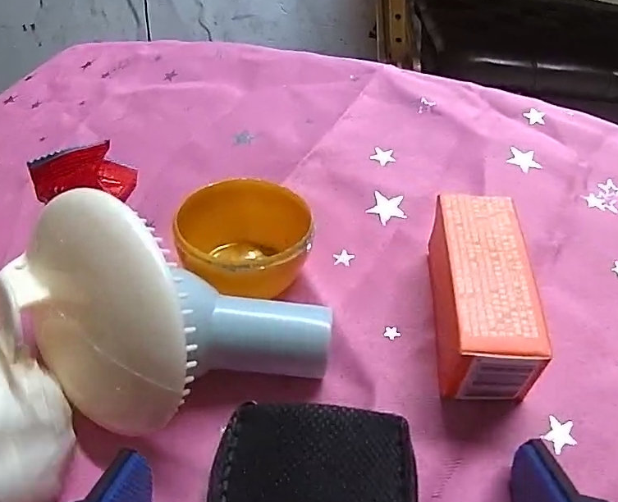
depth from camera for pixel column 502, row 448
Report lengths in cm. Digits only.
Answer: 11
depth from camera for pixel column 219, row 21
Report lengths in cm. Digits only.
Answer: 147
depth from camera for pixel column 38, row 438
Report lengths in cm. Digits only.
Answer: 11
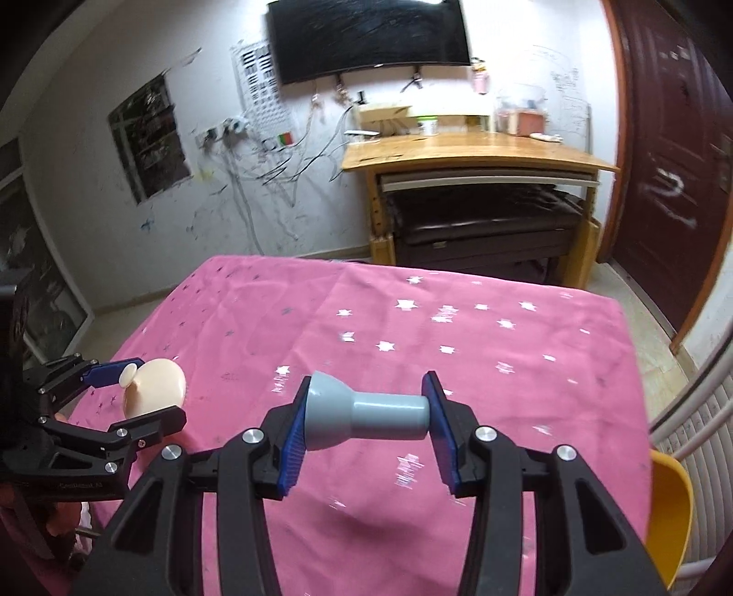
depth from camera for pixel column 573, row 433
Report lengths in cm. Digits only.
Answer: 14
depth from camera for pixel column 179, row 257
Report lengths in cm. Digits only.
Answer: 169
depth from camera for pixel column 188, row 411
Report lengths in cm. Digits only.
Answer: 20
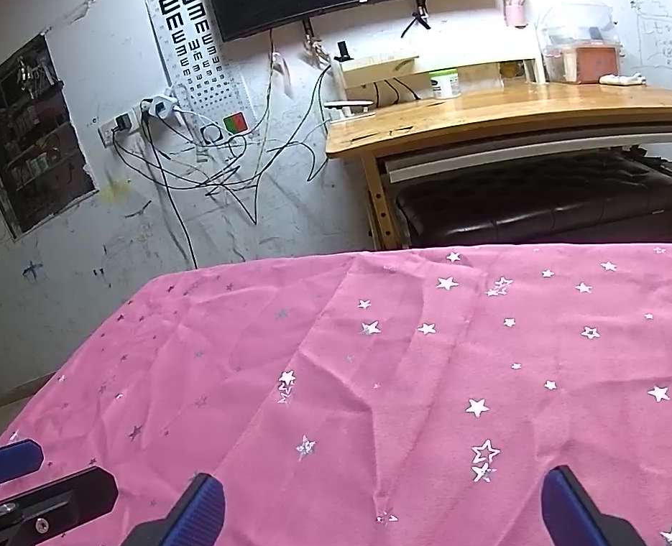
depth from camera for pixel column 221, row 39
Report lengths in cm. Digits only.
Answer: 136
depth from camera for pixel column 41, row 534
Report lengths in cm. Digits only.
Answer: 10
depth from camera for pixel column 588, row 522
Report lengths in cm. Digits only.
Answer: 7
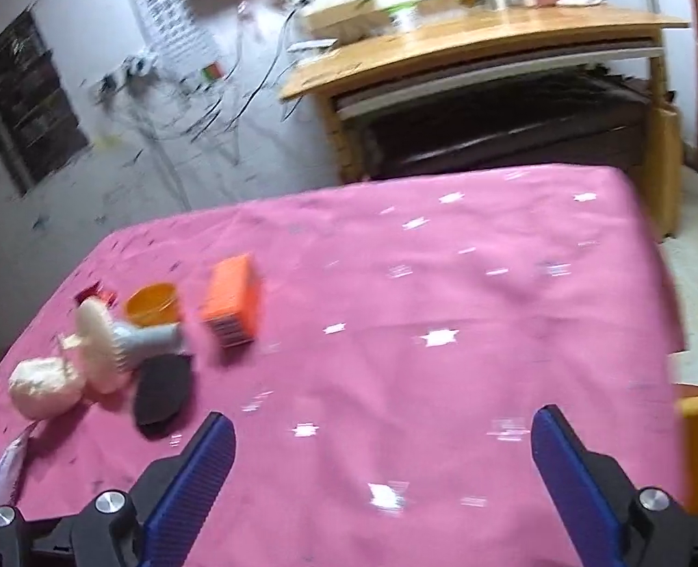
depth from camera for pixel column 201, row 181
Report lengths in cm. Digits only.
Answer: 168
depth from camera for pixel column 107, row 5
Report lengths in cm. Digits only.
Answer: 118
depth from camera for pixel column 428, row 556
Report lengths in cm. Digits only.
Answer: 11
